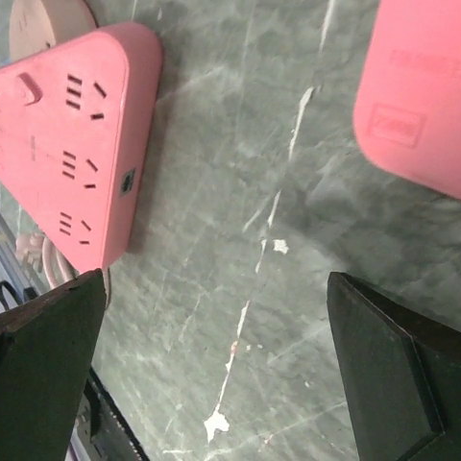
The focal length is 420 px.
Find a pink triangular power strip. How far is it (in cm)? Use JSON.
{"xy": [51, 117], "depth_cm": 21.4}
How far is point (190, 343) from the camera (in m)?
0.25
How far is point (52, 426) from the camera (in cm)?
10.6
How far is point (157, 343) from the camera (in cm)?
28.1
